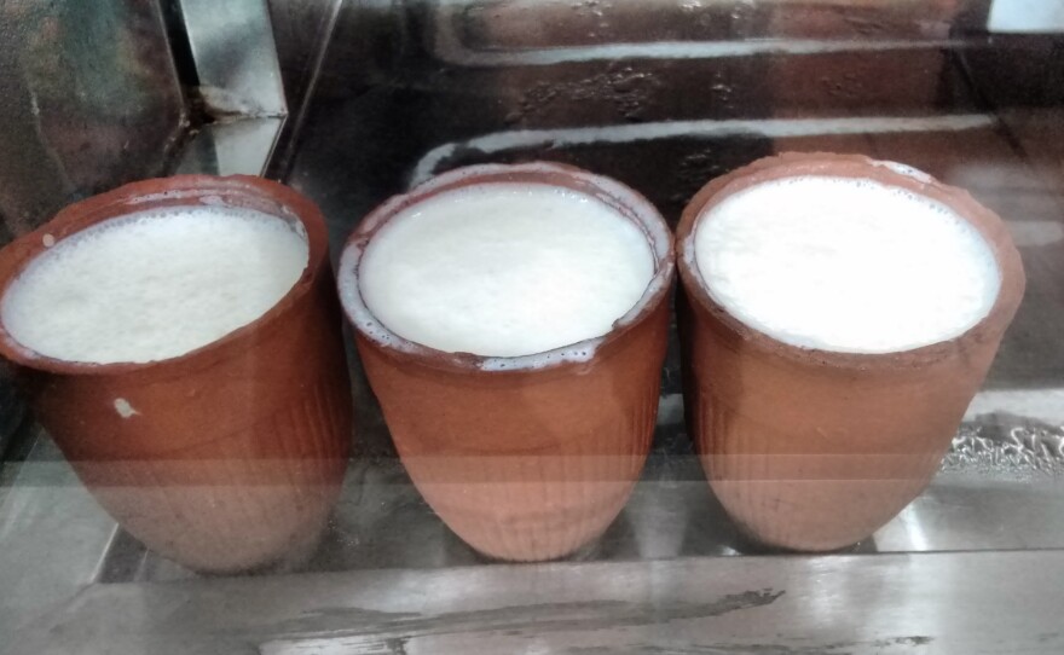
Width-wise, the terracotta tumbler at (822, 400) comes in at 4 inches.
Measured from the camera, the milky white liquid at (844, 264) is 13 inches away.
